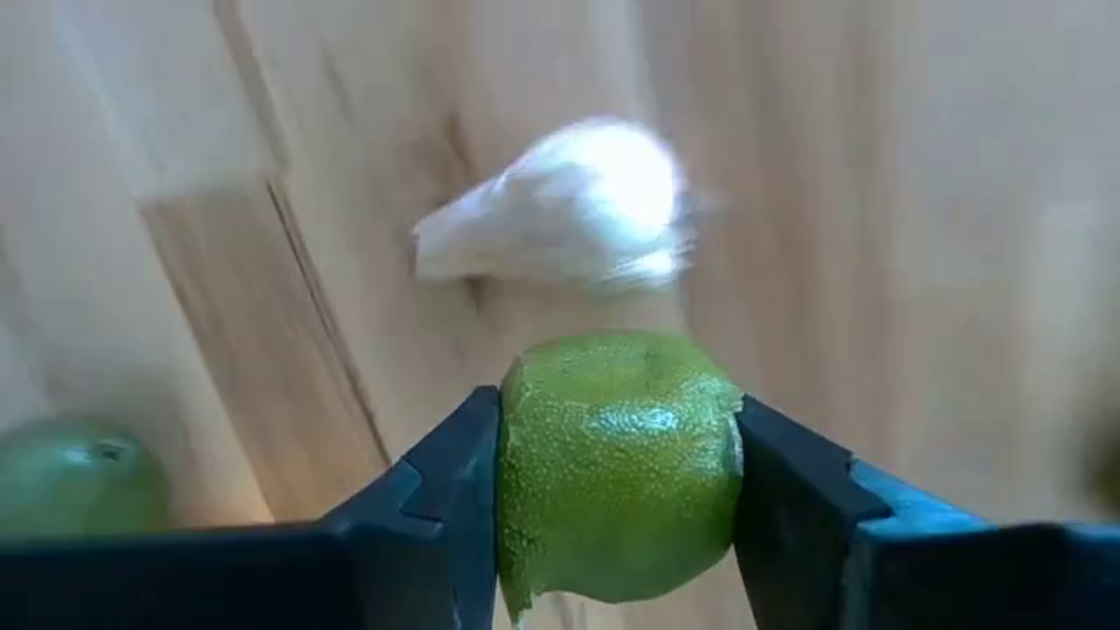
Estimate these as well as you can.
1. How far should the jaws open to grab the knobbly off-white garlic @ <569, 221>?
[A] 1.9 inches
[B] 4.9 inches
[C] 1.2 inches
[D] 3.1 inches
C
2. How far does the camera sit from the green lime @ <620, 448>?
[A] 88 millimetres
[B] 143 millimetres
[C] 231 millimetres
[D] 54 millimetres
A
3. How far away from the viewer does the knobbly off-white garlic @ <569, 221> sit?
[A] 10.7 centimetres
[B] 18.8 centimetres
A
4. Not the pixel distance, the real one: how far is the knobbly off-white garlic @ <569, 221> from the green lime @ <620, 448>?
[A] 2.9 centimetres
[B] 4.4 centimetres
B
